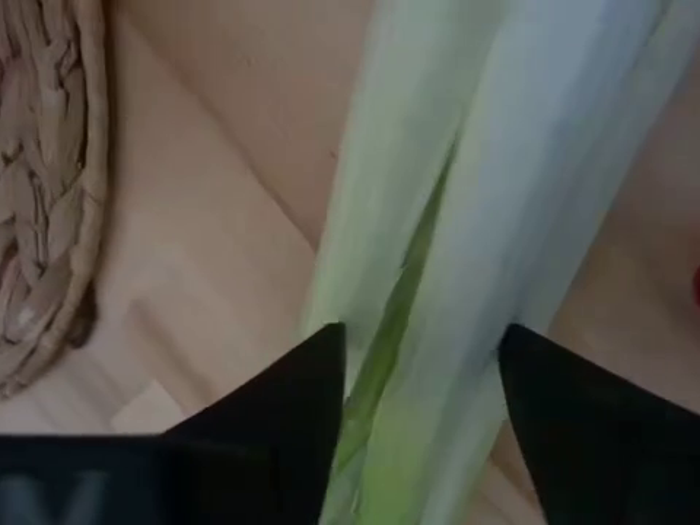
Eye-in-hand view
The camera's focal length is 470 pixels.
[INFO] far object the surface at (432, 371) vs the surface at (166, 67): surface at (166, 67)
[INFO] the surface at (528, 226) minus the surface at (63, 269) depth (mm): -97
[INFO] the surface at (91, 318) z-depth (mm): 192
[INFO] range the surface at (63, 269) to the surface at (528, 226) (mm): 170
